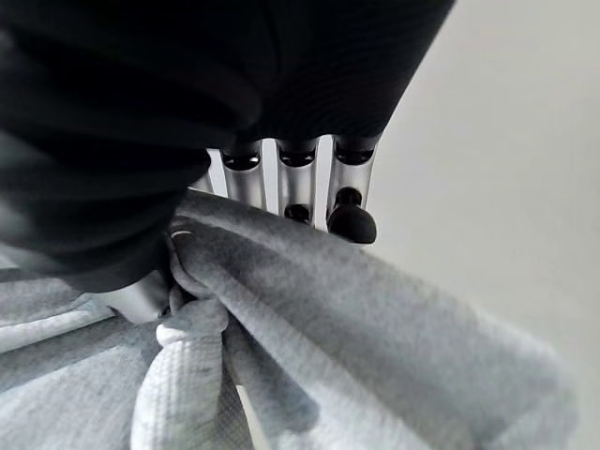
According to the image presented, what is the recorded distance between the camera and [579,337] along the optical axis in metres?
0.380

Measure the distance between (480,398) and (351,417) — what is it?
1.19 inches

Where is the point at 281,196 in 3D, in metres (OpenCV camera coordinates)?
(-0.002, -0.018, 0.120)

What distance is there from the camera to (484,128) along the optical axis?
352 mm

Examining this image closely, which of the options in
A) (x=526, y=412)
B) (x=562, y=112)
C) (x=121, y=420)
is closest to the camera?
(x=526, y=412)

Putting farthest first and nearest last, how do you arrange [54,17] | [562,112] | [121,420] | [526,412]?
1. [562,112]
2. [121,420]
3. [526,412]
4. [54,17]

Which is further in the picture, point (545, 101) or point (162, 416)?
point (545, 101)

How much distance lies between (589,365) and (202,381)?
538 mm

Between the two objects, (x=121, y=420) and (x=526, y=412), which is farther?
(x=121, y=420)

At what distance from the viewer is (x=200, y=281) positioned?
0.269ft

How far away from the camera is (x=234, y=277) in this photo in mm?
82

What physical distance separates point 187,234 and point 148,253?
2.0cm

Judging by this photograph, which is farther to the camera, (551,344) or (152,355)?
(551,344)

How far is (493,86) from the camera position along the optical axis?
33.9 cm

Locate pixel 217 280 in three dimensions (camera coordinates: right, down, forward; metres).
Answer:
(-0.018, 0.011, 0.079)

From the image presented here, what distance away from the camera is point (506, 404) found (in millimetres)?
66

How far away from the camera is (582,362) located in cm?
38.5

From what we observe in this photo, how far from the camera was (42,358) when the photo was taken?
0.097 metres

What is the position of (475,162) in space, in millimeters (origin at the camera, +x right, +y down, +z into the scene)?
(232, -94, 362)

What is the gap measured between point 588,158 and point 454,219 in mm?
156

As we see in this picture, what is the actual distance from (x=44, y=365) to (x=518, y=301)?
489 millimetres

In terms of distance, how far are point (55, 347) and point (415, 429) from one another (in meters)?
0.109

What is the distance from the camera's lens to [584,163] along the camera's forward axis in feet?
1.116
